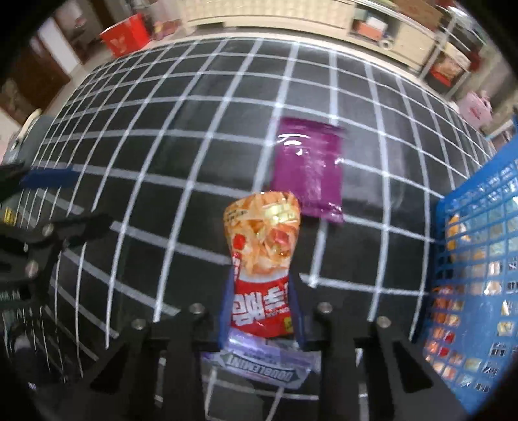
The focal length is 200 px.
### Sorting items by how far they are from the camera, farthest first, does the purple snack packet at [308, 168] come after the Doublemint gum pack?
no

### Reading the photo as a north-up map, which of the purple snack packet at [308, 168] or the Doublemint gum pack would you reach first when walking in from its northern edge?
the purple snack packet

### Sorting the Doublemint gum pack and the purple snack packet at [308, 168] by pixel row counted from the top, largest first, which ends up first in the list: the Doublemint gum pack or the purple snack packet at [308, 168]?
the Doublemint gum pack

